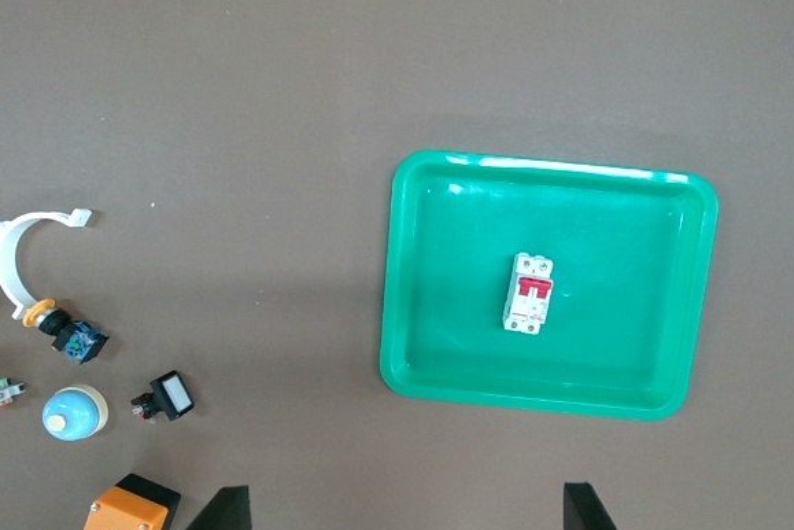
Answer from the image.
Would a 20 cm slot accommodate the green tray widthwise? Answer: nope
